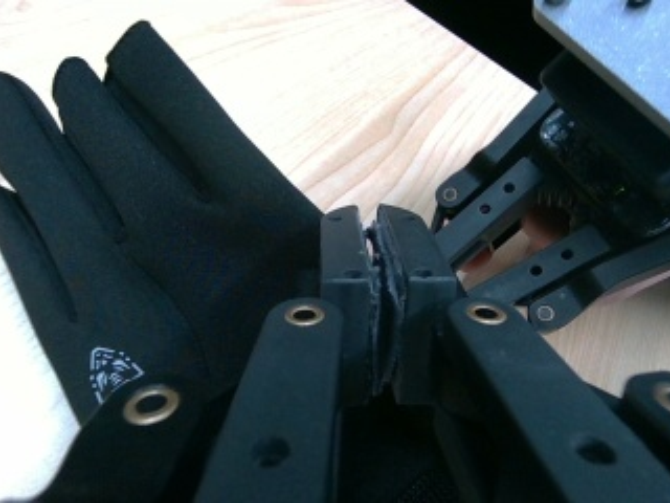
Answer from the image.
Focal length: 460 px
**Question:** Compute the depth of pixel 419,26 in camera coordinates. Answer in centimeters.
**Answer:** Approximately 35.8 cm.

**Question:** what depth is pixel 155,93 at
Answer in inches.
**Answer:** Looks like 7.8 in.

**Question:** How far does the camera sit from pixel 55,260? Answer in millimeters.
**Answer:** Depth: 160 mm.

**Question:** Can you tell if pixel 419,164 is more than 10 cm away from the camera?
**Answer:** Yes

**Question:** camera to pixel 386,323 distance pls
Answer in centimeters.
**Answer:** 8.8 cm from the camera.

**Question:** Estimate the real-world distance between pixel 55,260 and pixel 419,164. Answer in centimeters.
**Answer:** About 18.7 cm, straight-line.

